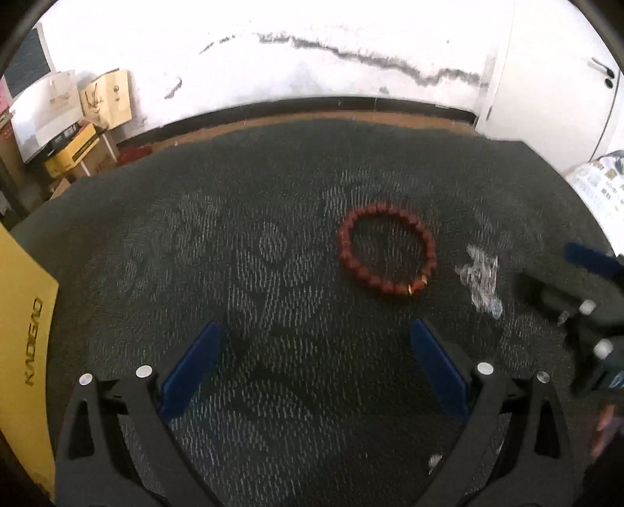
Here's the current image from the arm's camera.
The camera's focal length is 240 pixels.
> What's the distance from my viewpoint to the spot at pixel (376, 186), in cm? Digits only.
18.1
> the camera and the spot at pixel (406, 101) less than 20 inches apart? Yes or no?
No
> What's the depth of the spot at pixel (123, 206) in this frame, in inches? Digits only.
7.0
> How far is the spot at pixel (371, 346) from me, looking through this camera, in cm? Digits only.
11.2
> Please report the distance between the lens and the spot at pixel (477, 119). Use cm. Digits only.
121.3
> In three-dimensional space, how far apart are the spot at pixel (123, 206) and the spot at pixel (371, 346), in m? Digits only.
0.245
